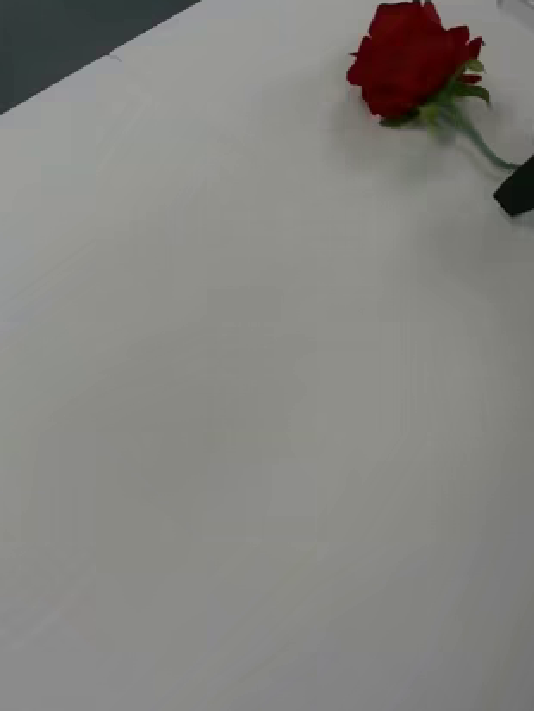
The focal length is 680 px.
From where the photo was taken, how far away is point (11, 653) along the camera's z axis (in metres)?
0.32

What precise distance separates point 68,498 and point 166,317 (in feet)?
0.37

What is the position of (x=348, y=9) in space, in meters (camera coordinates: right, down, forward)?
(0.065, -0.278, 0.525)

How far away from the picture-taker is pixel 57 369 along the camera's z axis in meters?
0.38

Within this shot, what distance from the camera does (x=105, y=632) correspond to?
1.049 feet

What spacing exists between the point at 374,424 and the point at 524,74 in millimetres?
310

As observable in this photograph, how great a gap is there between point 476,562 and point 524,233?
0.21m

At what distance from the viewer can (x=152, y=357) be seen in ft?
1.26

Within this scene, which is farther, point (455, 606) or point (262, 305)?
point (262, 305)

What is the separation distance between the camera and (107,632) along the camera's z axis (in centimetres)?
32.0

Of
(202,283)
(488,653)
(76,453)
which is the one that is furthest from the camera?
(202,283)

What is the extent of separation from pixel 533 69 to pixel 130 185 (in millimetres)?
314

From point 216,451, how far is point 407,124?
27.0 cm

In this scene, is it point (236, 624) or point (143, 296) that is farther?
point (143, 296)

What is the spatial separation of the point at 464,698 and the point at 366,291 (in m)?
0.22

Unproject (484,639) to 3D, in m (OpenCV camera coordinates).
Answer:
(0.102, 0.133, 0.317)

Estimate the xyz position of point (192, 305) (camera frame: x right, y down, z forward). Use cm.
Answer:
(-4.4, -3.0, 40.0)

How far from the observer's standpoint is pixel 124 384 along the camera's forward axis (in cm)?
37.7

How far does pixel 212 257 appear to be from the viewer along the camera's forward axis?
1.363 feet

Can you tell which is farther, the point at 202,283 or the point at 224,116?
the point at 224,116

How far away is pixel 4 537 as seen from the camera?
0.34m

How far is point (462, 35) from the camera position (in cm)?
42.9

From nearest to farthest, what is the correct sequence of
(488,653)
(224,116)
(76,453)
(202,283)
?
1. (488,653)
2. (76,453)
3. (202,283)
4. (224,116)
